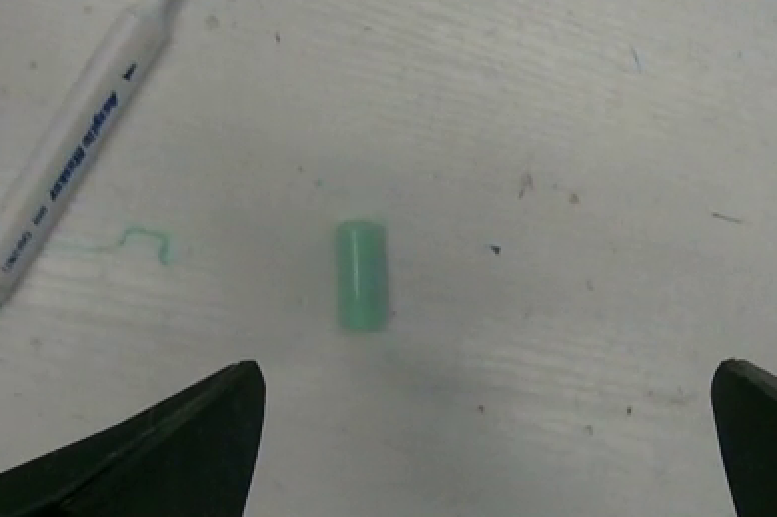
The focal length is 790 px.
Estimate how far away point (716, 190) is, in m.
0.24
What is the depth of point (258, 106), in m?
0.21
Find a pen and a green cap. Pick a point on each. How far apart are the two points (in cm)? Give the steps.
Pen: at (66, 150), depth ≈ 20.3 cm
Green cap: at (360, 236), depth ≈ 22.2 cm
Offset across the image ≈ 7.7 cm
Depth offset = 22.2 - 20.3 = 1.9 cm
Straight-line distance = √(offset across the image² + depth offset²) = √(7.7² + 1.9²) = 7.9 cm
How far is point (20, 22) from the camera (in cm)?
20.4
